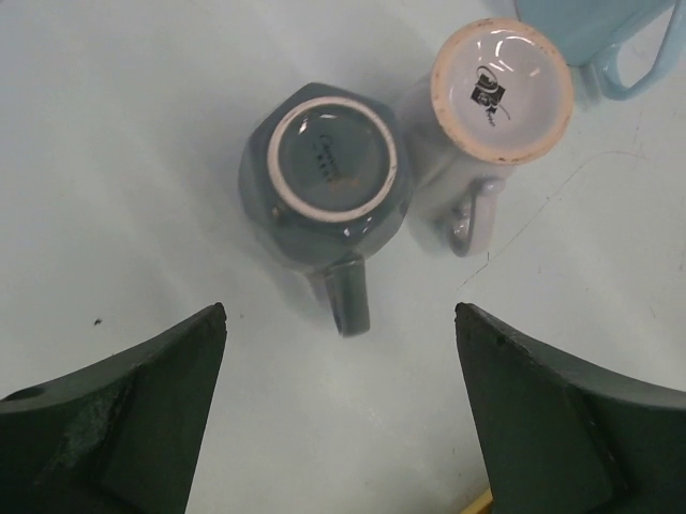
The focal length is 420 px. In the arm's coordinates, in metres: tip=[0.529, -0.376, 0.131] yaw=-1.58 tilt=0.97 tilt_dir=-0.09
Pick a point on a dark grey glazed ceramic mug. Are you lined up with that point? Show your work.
Dark grey glazed ceramic mug: pixel (325, 179)
Spot straight below the gripper: (328, 305)
Offset right in the picture ≈ -0.005 m
Offset up in the picture ≈ 0.047 m
Picture right, in the arm's axes = (cos(yaw), sin(yaw)) = (cos(-1.58), sin(-1.58)) = (-0.009, -1.000)
Picture up, in the arm's axes = (-sin(yaw), cos(yaw)) = (1.000, -0.009)
Move = offset right × picture right + offset up × picture up = -0.005 × (-0.009, -1.000) + 0.047 × (1.000, -0.009) = (0.047, 0.005) m
Goal = tip + move = (0.529, -0.376) + (0.047, 0.005) = (0.576, -0.371) m
Length of the move = √(0.047² + 0.005²) = 0.047 m
Lined up (within 0.02 m)? 0.047 ≥ 0.02, so no
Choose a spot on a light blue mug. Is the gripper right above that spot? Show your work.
Light blue mug: pixel (590, 31)
Spot straight below the gripper: (328, 305)
Offset right in the picture ≈ 0.161 m
Offset up in the picture ≈ 0.164 m
Picture right, in the arm's axes = (cos(yaw), sin(yaw)) = (cos(-1.58), sin(-1.58)) = (-0.009, -1.000)
Picture up, in the arm's axes = (-sin(yaw), cos(yaw)) = (1.000, -0.009)
Move = offset right × picture right + offset up × picture up = 0.161 × (-0.009, -1.000) + 0.164 × (1.000, -0.009) = (0.163, -0.162) m
Goal = tip + move = (0.529, -0.376) + (0.163, -0.162) = (0.692, -0.538) m
Length of the move = √(0.163² + (-0.162)²) = 0.230 m
Lined up (within 0.02 m)? 0.230 ≥ 0.02, so no
